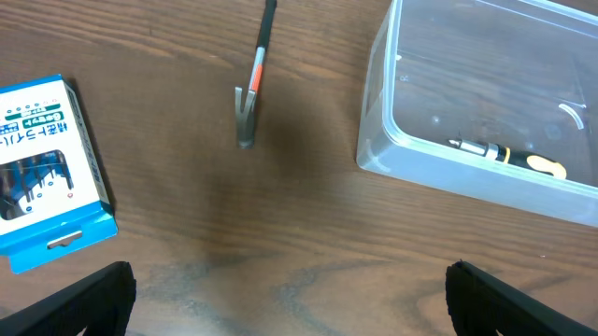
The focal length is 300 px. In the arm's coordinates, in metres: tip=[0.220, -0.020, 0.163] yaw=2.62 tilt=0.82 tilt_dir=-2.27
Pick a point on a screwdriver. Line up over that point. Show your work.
Screwdriver: pixel (524, 159)
Where the gripper would land: (261, 275)
Gap right in the picture ≈ 0.263 m
Gap up in the picture ≈ 0.116 m
Picture right, in the arm's axes = (cos(yaw), sin(yaw)) = (cos(2.62), sin(2.62)) = (-0.867, 0.498)
Picture up, in the arm's axes = (-sin(yaw), cos(yaw)) = (-0.498, -0.867)
Move = gap right × picture right + gap up × picture up = 0.263 × (-0.867, 0.498) + 0.116 × (-0.498, -0.867) = (-0.286, 0.030) m
Target = tip + move = (0.220, -0.020) + (-0.286, 0.030) = (-0.066, 0.010) m
Length of the move = √((-0.286)² + 0.030²) = 0.288 m
Lined up before the move (within 0.02 m)? 0.288 ≥ 0.02, so no
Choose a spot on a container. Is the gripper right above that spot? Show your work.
Container: pixel (482, 69)
Where the gripper would land: (261, 275)
Gap right in the picture ≈ 0.259 m
Gap up in the picture ≈ 0.242 m
Picture right, in the arm's axes = (cos(yaw), sin(yaw)) = (cos(2.62), sin(2.62)) = (-0.867, 0.498)
Picture up, in the arm's axes = (-sin(yaw), cos(yaw)) = (-0.498, -0.867)
Move = gap right × picture right + gap up × picture up = 0.259 × (-0.867, 0.498) + 0.242 × (-0.498, -0.867) = (-0.345, -0.081) m
Target = tip + move = (0.220, -0.020) + (-0.345, -0.081) = (-0.125, -0.101) m
Length of the move = √((-0.345)² + (-0.081)²) = 0.354 m
Lined up (within 0.02 m)? 0.354 ≥ 0.02, so no
